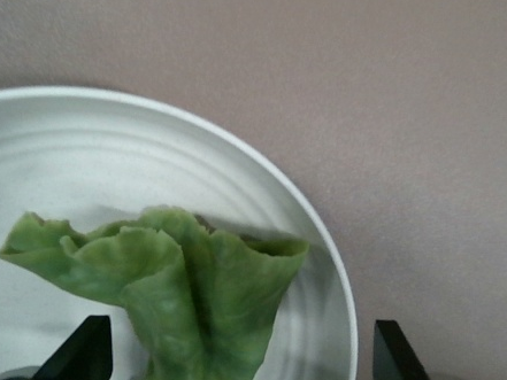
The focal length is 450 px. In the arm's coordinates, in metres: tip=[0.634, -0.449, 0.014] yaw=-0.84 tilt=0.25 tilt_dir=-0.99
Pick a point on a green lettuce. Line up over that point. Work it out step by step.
Green lettuce: pixel (200, 291)
Going straight down, the gripper lands at: (243, 340)
Error right in the picture ≈ -0.015 m
Error up in the picture ≈ 0.024 m
Picture right, in the arm's axes = (cos(yaw), sin(yaw)) = (cos(-0.84), sin(-0.84)) = (0.667, -0.745)
Picture up, in the arm's axes = (-sin(yaw), cos(yaw)) = (0.745, 0.667)
Move = error right * picture right + error up * picture up = -0.015 * (0.667, -0.745) + 0.024 * (0.745, 0.667) = (0.008, 0.027) m
Target = tip + move = (0.634, -0.449) + (0.008, 0.027) = (0.642, -0.422) m
Distance to move = sqrt(0.008^2 + 0.027^2) = 0.028 m
Lined up already (within 0.02 m)? 0.028 >= 0.02, so no
